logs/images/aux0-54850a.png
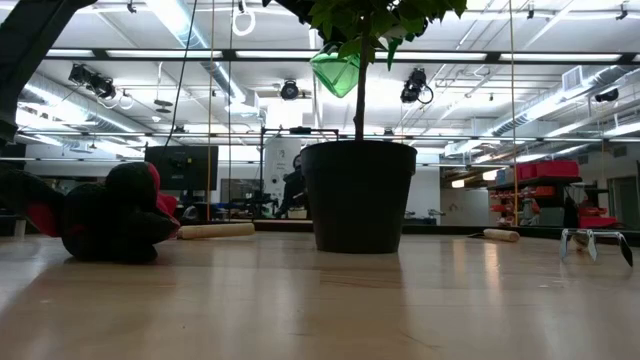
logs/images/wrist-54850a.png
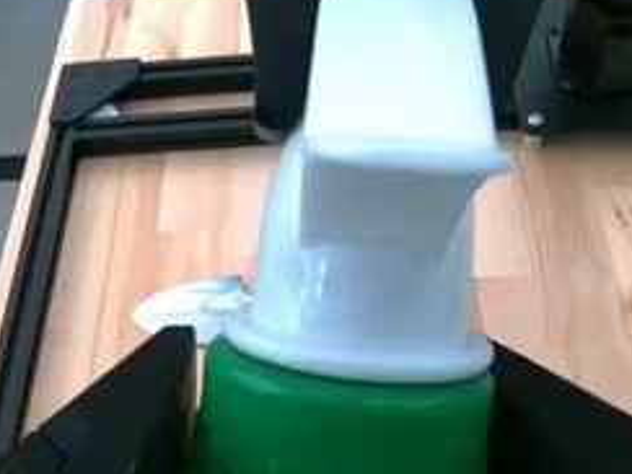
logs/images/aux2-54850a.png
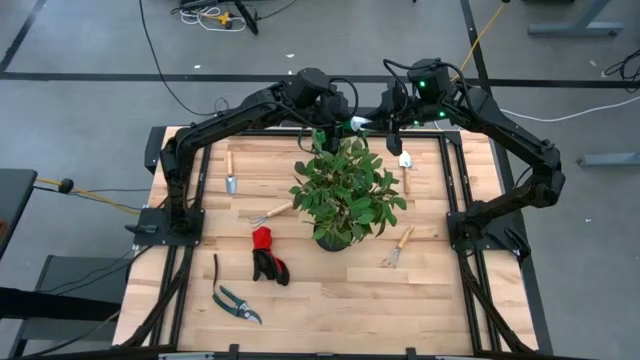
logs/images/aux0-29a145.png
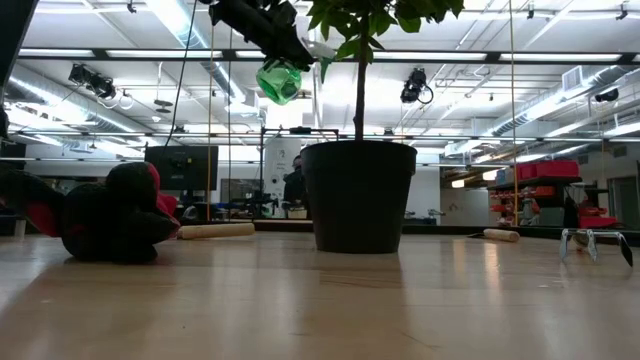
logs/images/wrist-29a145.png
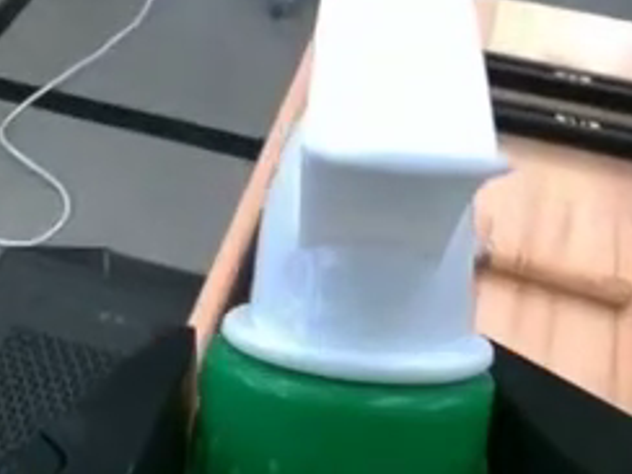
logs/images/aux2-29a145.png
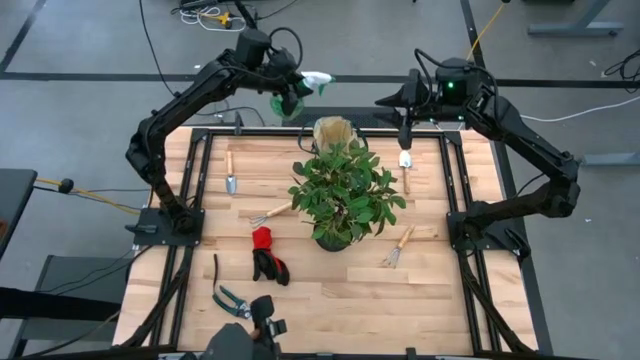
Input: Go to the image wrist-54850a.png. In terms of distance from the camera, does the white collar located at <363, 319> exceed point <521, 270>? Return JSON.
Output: {"estimate": false}
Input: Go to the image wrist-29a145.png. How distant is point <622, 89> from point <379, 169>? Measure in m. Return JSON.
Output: {"estimate_m": 0.665}
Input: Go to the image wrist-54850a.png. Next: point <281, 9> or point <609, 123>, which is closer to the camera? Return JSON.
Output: {"estimate": "point <281, 9>"}
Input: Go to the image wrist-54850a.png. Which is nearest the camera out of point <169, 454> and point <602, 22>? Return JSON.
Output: {"estimate": "point <169, 454>"}
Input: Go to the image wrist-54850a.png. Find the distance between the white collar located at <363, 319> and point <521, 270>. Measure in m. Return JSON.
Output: {"estimate_m": 0.441}
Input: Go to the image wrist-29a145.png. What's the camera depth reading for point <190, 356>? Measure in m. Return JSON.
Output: {"estimate_m": 0.095}
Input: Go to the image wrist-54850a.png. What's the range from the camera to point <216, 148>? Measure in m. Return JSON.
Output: {"estimate_m": 0.581}
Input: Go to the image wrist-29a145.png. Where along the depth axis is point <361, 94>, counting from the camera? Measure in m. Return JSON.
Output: {"estimate_m": 0.076}
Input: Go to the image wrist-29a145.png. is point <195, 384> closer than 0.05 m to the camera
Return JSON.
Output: {"estimate": false}
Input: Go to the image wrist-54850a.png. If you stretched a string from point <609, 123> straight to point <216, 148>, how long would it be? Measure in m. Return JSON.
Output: {"estimate_m": 0.258}
